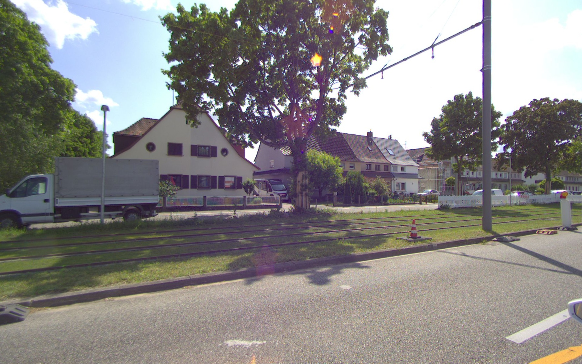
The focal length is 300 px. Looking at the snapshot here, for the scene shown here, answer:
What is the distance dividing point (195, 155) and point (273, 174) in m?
13.1

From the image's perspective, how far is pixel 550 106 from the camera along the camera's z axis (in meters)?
32.6

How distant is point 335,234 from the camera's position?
9.81 m

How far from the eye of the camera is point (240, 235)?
967 centimetres

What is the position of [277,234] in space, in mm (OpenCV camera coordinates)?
(-526, 1595, 9844)

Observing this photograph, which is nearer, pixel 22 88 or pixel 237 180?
pixel 22 88

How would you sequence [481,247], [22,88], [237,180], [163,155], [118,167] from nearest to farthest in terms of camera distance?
[481,247], [22,88], [118,167], [163,155], [237,180]

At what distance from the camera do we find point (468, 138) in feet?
79.4

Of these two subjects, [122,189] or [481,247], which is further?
[122,189]

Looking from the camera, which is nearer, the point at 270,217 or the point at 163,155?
the point at 270,217

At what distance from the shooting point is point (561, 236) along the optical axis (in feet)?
31.9

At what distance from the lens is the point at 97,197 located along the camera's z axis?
12372mm

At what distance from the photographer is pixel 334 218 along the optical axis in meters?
15.1

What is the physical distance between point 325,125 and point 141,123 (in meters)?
18.0

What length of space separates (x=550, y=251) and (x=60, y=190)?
53.2 ft

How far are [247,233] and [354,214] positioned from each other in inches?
334

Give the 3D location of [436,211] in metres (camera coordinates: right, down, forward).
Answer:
(9.38, 1.72, 19.53)

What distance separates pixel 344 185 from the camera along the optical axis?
3002 centimetres

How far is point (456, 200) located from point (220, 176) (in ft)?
70.0

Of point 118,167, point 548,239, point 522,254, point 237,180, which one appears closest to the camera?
point 522,254

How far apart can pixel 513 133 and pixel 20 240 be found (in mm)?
45673

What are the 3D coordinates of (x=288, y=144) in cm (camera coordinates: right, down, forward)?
(-31, -223, 1755)

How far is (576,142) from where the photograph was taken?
42434 mm
